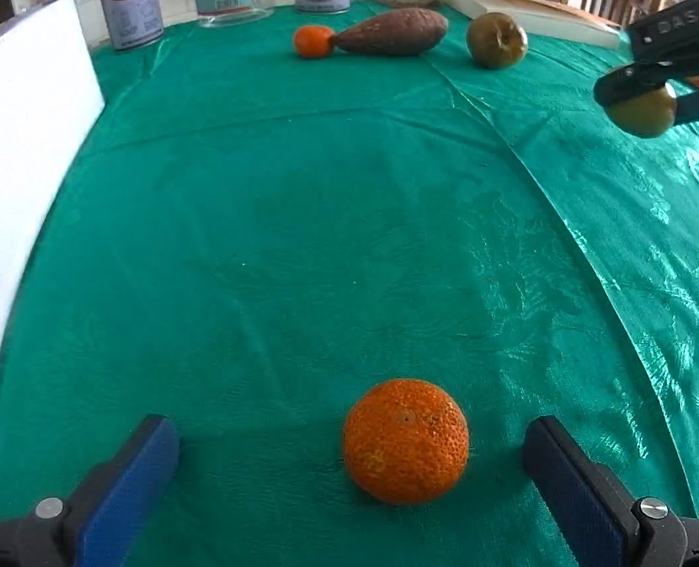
### Work out how far the surface at <148, 470> is from the surface at <232, 66>. (Unit: m)
0.299 m

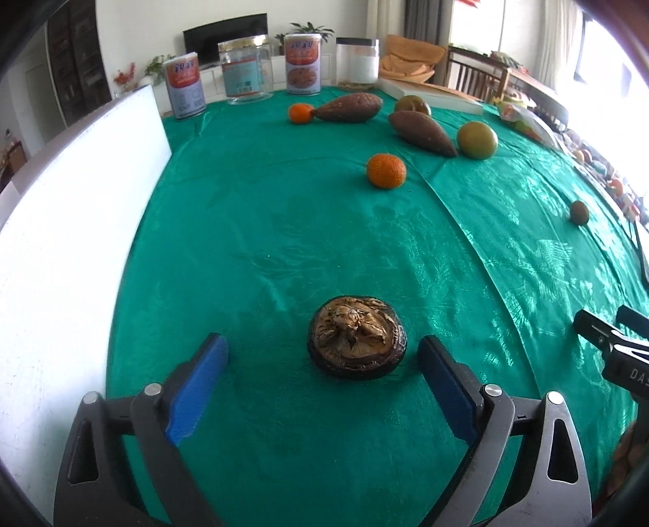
### Work out how far the surface at <461, 108> is from the surface at <382, 310>. (Unit: m)
0.505 m

